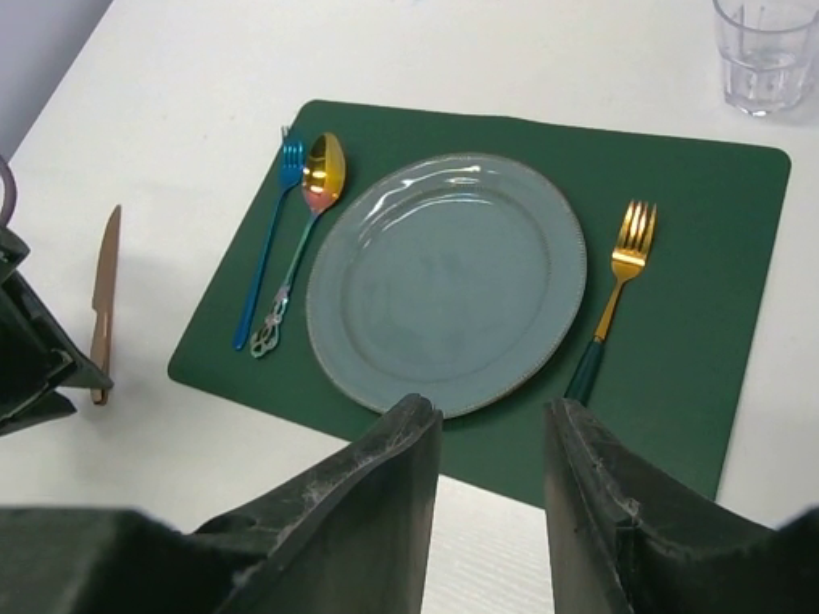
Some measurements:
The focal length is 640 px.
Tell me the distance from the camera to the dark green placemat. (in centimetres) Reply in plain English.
Looks like 42.0 cm.
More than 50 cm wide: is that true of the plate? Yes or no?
no
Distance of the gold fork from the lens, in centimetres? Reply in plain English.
Looks like 45.8 cm.
